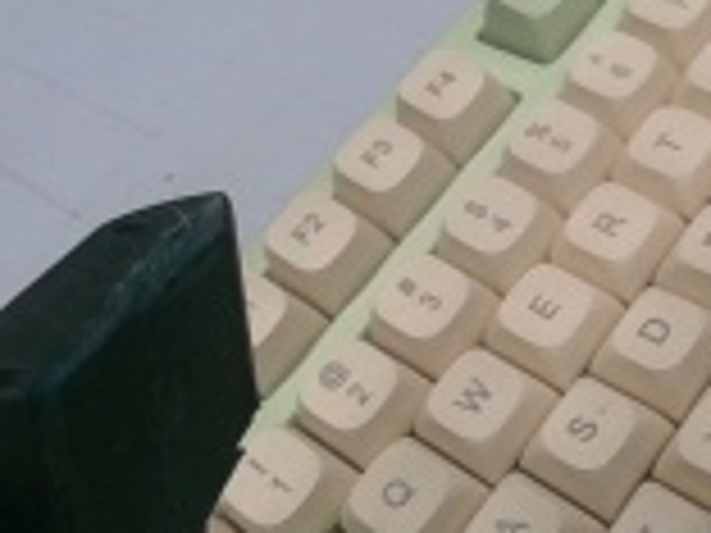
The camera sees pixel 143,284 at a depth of 9.1 cm.
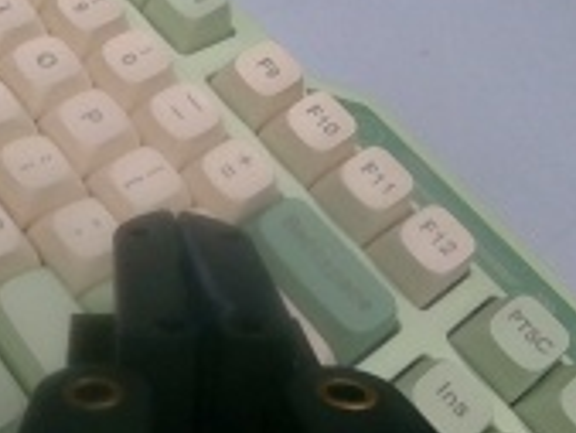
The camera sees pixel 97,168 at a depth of 15.9 cm.
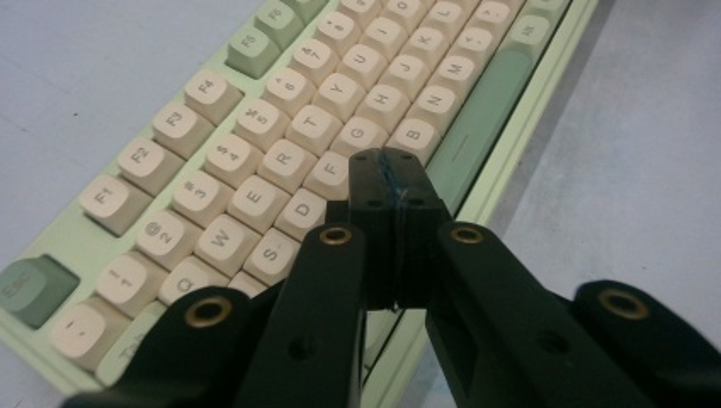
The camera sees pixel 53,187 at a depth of 18.3 cm.
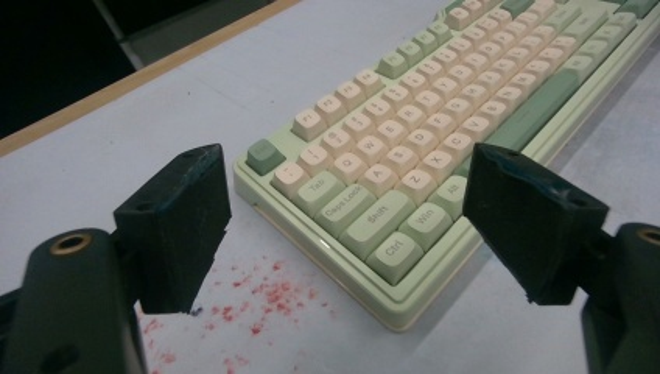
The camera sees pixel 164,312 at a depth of 7.9 cm.
